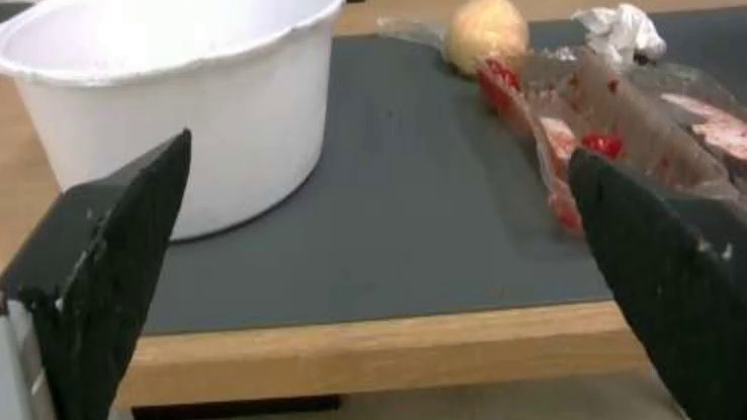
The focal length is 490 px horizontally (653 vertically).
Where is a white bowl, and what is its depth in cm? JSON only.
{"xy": [143, 83], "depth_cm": 24.8}
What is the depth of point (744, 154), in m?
0.294
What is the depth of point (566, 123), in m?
0.351
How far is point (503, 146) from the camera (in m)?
0.369
